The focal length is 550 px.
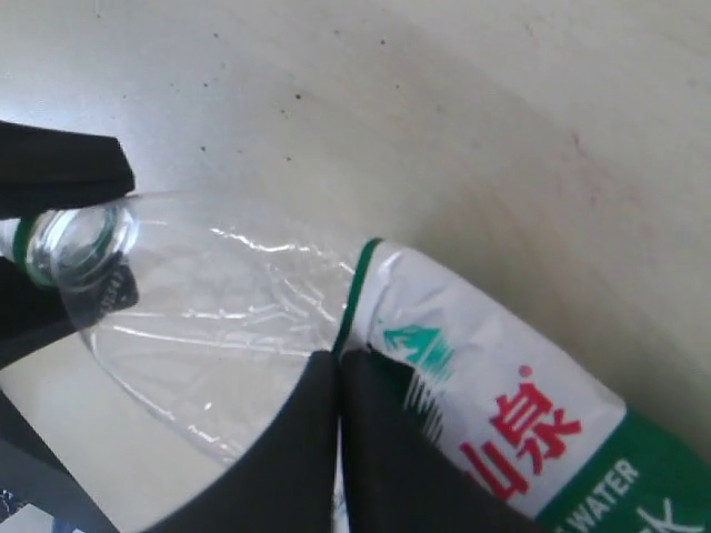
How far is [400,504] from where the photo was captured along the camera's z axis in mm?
63

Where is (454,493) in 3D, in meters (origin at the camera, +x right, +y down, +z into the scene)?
(0.012, 0.030, 0.067)

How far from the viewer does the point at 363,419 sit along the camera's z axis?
0.089 m

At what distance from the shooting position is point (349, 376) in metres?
0.103

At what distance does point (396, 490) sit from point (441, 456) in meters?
0.013

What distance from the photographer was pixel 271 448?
0.078 m

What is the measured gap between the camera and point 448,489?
68mm

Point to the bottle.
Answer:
[222,322]

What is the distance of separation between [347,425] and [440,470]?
0.090 ft

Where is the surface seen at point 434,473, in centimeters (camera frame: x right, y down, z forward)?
(1.1, 3.0, 7.2)

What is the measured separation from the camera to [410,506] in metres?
0.063

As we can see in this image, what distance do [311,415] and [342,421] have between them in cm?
1.4

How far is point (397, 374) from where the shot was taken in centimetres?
10.7

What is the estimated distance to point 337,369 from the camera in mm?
106
